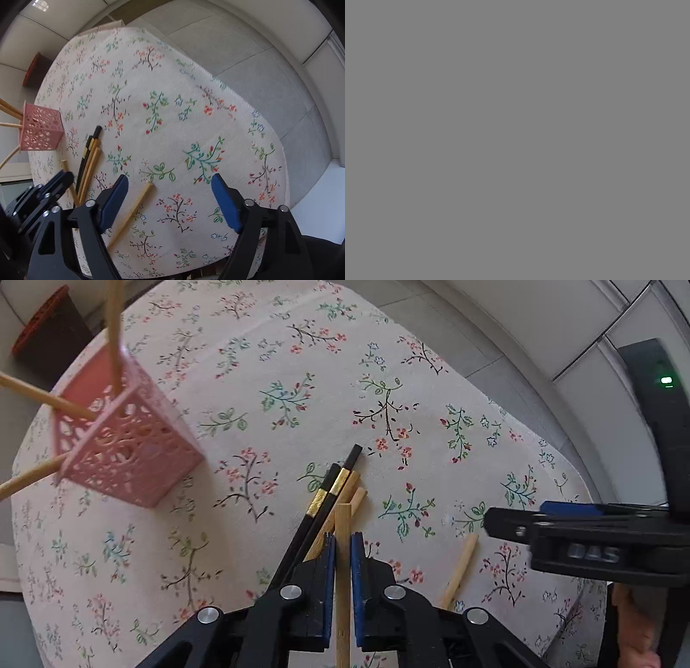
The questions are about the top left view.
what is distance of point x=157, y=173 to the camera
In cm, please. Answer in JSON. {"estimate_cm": 15.5}
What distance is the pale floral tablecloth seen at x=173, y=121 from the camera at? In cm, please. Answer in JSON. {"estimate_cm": 15.2}
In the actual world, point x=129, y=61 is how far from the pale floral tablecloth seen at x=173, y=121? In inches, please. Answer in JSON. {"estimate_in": 4.8}
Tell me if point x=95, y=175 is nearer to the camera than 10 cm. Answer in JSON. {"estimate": false}
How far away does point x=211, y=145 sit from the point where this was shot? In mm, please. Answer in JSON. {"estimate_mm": 139}
